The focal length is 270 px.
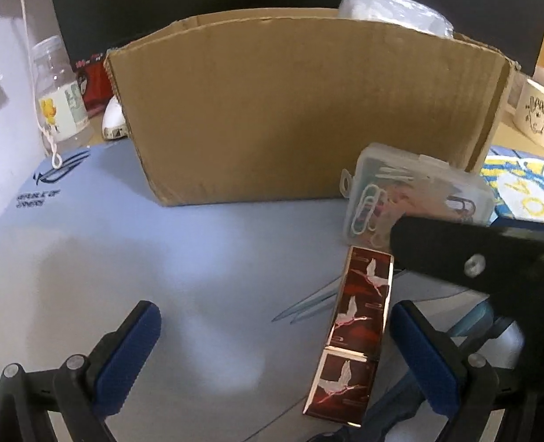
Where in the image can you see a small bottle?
[55,90]

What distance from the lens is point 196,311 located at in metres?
0.12

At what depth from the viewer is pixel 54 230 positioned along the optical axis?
6.48 inches

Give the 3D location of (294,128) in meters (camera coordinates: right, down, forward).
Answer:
(0.011, -0.045, 0.126)

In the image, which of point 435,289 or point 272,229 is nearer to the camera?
point 435,289

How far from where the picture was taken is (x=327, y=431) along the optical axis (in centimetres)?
8.0

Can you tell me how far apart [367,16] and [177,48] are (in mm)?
82

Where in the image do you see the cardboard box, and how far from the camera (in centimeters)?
(301, 112), 11.9 centimeters

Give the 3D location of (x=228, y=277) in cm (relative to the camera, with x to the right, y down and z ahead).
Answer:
(-2.2, 2.8, 13.3)

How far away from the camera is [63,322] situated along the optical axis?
113 millimetres

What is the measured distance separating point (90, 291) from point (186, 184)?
0.09m

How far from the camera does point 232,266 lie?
0.452 feet

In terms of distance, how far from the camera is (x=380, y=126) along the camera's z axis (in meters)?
0.12

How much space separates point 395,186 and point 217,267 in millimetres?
96

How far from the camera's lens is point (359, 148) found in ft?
0.44

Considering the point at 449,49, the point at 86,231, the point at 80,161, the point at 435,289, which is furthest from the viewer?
the point at 80,161

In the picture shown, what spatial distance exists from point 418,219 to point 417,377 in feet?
0.18

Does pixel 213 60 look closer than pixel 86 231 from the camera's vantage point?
Yes

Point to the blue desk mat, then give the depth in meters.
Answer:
[148,267], 0.139 meters

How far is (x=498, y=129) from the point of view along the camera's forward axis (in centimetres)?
25.5

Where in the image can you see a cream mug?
(543, 117)

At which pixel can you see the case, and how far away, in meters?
(412,196), 0.108 meters
